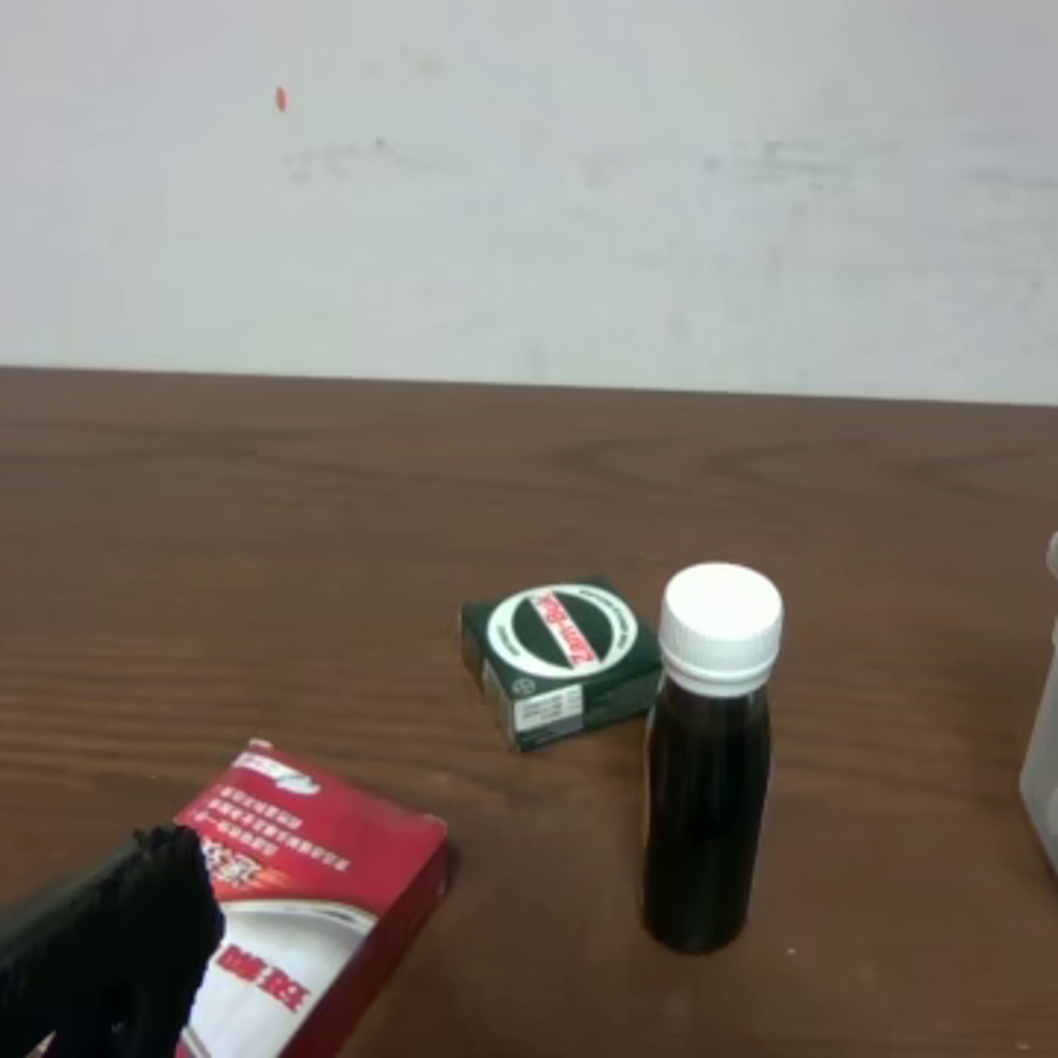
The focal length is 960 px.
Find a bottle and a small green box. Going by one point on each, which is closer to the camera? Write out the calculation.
Bottle: at (724, 612), depth: about 22.9 cm
Small green box: at (559, 648), depth: about 34.9 cm
Compare the depths: 22.9 < 34.9
Closer: bottle
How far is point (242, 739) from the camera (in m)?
0.340
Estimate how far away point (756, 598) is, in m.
0.233
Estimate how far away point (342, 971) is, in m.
0.233
